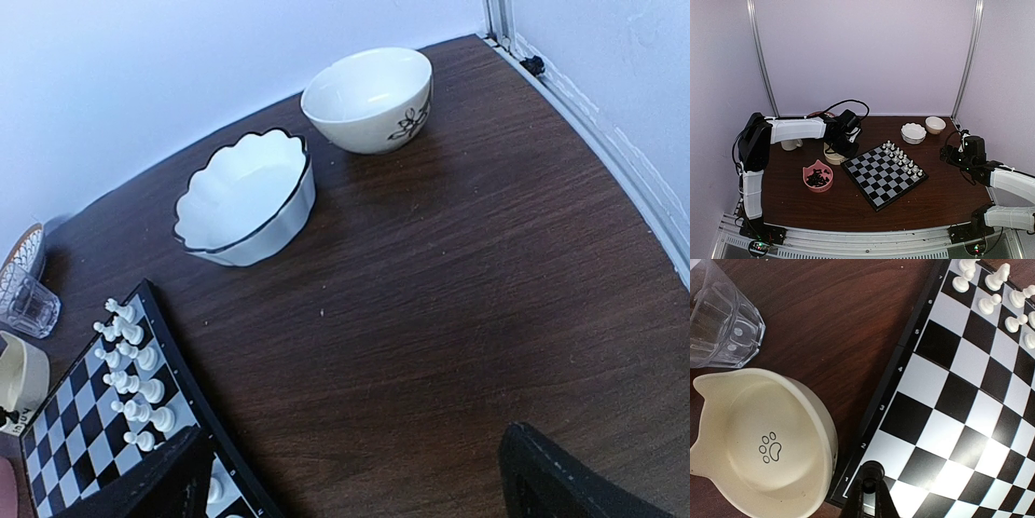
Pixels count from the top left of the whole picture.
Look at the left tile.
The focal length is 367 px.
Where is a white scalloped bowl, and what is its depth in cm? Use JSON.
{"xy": [246, 205], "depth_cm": 33.7}
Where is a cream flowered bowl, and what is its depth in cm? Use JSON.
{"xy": [369, 97], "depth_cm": 33.4}
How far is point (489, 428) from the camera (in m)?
0.18
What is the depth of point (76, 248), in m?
0.46
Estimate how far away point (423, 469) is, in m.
0.18
